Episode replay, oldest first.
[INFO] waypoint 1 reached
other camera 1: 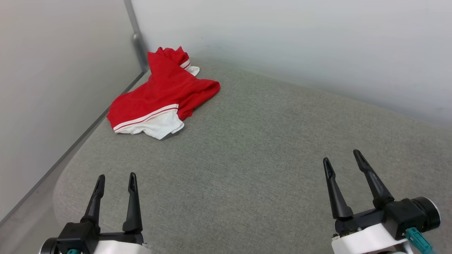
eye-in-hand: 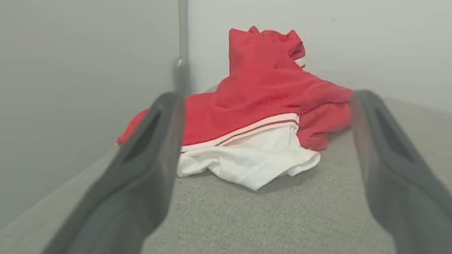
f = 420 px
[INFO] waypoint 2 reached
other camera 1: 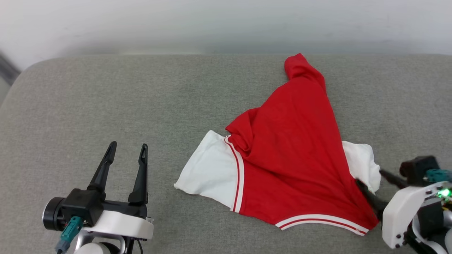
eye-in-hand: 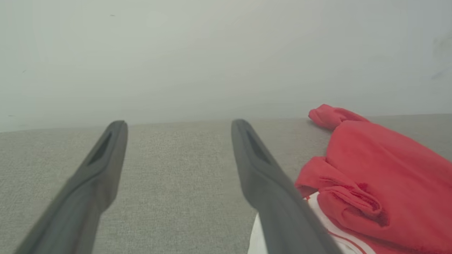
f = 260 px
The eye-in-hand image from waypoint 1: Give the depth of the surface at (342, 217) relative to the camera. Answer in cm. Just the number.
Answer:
33.8
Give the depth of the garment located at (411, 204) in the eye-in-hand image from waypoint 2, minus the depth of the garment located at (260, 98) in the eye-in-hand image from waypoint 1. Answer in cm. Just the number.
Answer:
-17.2
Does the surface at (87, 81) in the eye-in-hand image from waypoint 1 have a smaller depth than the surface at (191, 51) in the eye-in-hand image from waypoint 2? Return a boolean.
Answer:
false
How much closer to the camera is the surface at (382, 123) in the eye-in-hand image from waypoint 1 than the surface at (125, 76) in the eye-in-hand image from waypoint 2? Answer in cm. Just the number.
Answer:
48.6
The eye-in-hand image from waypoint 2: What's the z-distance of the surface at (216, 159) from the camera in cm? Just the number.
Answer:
35.8
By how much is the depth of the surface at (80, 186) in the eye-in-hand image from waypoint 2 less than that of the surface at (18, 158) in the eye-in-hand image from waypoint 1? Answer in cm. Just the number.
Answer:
61.4
